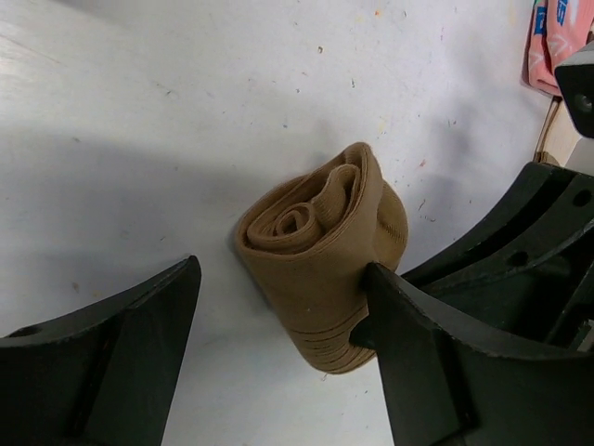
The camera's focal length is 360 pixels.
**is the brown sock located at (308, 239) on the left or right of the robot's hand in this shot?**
right

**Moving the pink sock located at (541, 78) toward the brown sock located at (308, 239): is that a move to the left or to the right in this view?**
left

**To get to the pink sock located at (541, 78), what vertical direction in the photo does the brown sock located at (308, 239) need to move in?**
up

